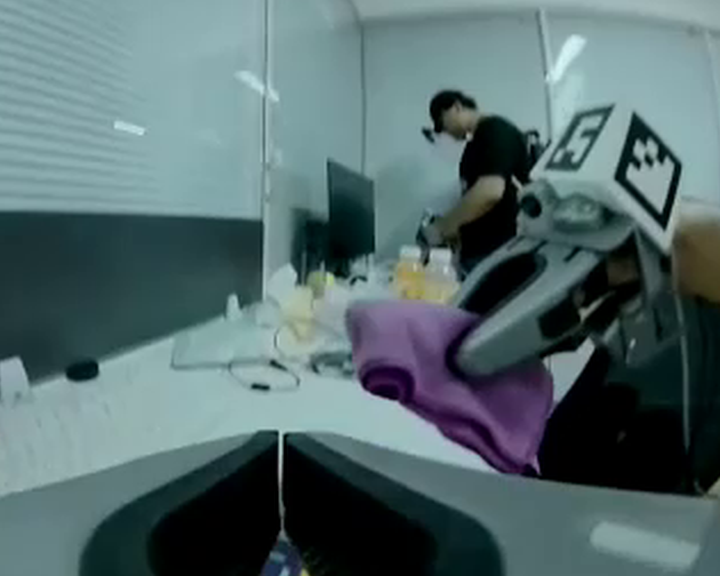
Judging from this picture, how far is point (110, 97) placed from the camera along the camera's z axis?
17.25 inches

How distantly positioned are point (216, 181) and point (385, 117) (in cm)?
145.7

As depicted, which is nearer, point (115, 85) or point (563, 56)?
point (115, 85)

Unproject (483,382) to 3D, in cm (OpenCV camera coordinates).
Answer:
(7.4, 5.6, 20.5)

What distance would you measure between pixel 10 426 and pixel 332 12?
1885mm

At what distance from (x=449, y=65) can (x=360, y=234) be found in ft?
3.966

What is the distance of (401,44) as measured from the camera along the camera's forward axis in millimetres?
1797

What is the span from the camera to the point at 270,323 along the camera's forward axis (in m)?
0.765

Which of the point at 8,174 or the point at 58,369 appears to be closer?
the point at 8,174

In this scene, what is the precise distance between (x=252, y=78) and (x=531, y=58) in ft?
5.488

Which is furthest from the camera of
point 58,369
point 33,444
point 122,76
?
point 122,76

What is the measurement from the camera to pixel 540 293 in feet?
0.632

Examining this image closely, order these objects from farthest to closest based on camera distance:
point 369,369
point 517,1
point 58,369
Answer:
point 517,1, point 58,369, point 369,369

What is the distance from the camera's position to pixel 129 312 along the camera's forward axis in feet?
1.652

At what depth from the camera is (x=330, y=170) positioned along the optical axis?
1146 mm

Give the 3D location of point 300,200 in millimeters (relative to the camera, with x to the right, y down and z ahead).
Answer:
(-208, -320, 1210)

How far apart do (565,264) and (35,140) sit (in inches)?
24.29

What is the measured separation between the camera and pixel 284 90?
1018 millimetres

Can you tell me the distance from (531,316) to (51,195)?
23.13 inches

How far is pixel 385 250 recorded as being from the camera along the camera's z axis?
2.039 m

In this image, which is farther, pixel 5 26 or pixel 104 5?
pixel 104 5

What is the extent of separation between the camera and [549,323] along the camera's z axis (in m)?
0.192

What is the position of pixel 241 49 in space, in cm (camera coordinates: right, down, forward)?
(-29.7, -65.8, 78.0)
